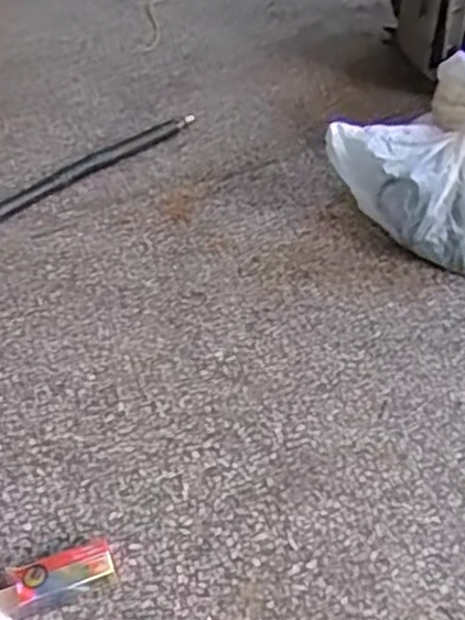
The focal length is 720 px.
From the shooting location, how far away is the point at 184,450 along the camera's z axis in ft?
1.831

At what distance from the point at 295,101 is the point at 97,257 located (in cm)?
34.4

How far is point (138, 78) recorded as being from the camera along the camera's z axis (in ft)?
3.116

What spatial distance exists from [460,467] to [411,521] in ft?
0.201

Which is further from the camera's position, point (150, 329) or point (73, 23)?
point (73, 23)

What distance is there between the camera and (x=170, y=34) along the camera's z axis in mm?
1038

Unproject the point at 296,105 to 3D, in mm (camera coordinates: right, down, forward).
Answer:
(79, -246, 892)

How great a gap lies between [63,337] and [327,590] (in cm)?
32.0

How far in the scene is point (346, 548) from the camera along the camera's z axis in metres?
0.493

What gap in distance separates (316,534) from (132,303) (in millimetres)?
279

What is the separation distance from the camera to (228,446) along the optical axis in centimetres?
55.6

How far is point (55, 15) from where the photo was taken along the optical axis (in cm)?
109.1

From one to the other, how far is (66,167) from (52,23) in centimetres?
38.6

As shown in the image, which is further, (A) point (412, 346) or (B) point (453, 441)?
(A) point (412, 346)

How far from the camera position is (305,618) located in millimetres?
462

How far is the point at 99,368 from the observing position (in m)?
0.619

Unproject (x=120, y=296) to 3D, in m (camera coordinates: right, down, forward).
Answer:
(-0.102, -0.010, 0.673)

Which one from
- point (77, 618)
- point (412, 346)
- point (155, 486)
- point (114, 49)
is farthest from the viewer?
point (114, 49)

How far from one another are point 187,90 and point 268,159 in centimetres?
17.5

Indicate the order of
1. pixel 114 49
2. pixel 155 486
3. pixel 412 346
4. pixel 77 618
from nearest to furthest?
pixel 77 618, pixel 155 486, pixel 412 346, pixel 114 49

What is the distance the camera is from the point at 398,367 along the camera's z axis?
23.64 inches

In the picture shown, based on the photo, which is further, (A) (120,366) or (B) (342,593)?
(A) (120,366)

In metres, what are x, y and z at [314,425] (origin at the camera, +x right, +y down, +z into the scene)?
(0.066, 0.093, 0.567)
